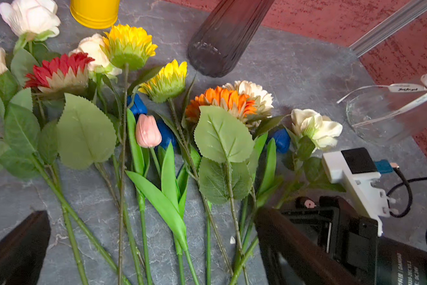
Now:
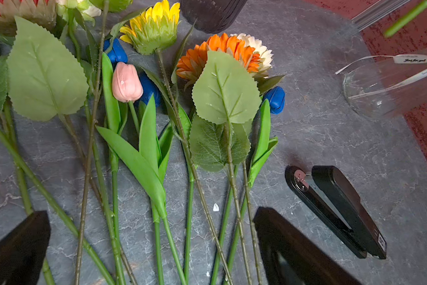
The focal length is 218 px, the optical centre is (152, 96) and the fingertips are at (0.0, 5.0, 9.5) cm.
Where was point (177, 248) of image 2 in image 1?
[200, 280]
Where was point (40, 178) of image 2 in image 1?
[82, 219]
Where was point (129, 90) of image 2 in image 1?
[150, 138]
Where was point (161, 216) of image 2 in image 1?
[183, 248]
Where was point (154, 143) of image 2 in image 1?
[173, 183]
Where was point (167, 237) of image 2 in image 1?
[190, 269]
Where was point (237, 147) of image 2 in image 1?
[240, 184]
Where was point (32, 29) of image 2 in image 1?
[76, 100]
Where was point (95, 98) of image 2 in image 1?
[123, 147]
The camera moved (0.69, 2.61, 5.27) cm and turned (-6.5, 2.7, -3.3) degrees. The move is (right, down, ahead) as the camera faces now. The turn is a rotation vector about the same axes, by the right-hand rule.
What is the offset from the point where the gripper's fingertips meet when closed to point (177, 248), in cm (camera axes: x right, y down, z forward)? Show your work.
Same point in image 1: (200, 280)
Lens distortion: small
With the camera's turn undone = (200, 280) rotated by (6.5, -2.7, 3.3) degrees = (177, 242)
Parallax in y = 242 - 248 = -6 px, too small to triangulate
Depth ~ 23.3 cm
Right of the camera ~ 2.7 cm
Down from the camera ~ 15.2 cm
Offset = (right, down, depth) - fingertips = (2.7, 15.2, 23.3) - (0.0, 5.0, 9.5) = (2.7, 10.2, 13.8) cm
Would closing now pinch that exact spot? no
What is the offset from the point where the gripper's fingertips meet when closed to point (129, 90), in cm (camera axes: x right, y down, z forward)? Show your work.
Same point in image 1: (150, 138)
Lens distortion: small, but non-square pixels can throw off triangulation
Depth ~ 23.9 cm
Right of the camera = (x - centre x) * depth / focal length = (129 - 152) * 23.9 / 218 = -2.5 cm
Down from the camera = (y - centre y) * depth / focal length = (90 - 96) * 23.9 / 218 = -0.7 cm
Offset = (right, down, depth) - fingertips = (-2.5, -0.7, 23.9) - (0.0, 5.0, 9.5) = (-2.5, -5.7, 14.4) cm
Would closing now pinch that exact spot? no
